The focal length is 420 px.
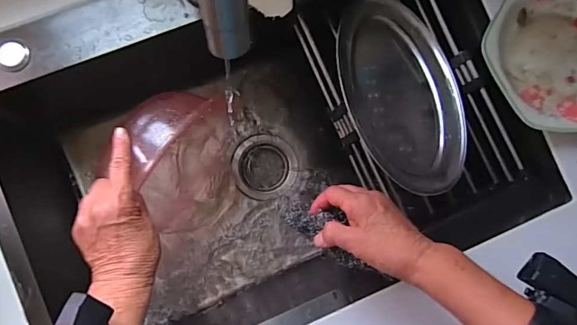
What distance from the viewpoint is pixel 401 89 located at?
0.624 meters

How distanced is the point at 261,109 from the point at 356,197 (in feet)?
1.073

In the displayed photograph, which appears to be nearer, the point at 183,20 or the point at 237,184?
the point at 183,20

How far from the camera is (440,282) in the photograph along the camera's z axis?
368 mm

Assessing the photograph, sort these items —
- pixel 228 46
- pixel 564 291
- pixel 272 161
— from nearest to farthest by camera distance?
pixel 228 46 < pixel 564 291 < pixel 272 161

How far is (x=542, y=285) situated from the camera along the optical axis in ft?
1.199

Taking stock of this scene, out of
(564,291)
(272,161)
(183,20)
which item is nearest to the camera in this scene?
(564,291)

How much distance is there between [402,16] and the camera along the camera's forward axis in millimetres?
584

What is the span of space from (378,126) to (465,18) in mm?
178

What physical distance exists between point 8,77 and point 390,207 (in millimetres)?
442

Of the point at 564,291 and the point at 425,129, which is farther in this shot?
the point at 425,129

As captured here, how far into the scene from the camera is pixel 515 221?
20.37 inches

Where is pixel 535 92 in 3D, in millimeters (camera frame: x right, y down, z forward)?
(301, -85, 528)

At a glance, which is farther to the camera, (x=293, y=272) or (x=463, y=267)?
(x=293, y=272)

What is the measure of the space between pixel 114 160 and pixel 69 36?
0.172m

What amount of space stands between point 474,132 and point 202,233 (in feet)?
1.395

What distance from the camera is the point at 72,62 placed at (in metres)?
0.484

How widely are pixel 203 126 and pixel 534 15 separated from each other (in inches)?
17.55

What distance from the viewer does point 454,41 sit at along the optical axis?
1.851ft

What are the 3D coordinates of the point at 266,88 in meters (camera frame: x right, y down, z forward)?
(-0.037, -0.121, 0.702)

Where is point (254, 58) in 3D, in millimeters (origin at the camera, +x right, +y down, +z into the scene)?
(-56, -169, 692)

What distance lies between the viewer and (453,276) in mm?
365
